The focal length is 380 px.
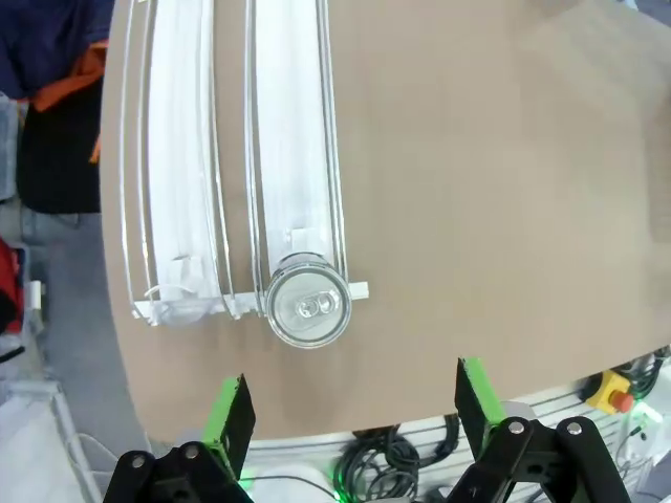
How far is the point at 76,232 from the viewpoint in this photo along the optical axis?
1.17 metres

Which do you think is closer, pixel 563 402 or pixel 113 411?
pixel 563 402

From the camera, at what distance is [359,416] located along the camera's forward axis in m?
0.41

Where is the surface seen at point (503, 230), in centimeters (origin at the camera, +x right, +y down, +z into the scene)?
(18.5, -4.7, 40.8)

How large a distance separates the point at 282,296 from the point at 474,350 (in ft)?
0.91

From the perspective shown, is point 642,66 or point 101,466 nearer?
point 642,66

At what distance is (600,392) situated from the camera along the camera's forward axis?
1.891ft

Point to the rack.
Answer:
[295, 126]

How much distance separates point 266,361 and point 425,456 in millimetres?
368

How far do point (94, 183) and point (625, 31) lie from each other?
1.16 m

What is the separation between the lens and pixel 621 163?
1.390ft

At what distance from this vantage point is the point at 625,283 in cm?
44.7

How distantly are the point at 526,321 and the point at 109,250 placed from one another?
0.49 m

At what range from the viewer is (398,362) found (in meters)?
0.41

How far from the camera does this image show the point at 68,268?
1.18m

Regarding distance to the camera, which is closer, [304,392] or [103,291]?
[304,392]

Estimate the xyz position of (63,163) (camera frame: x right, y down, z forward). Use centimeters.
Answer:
(-71.6, -27.5, 75.9)

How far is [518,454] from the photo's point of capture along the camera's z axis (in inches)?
3.43
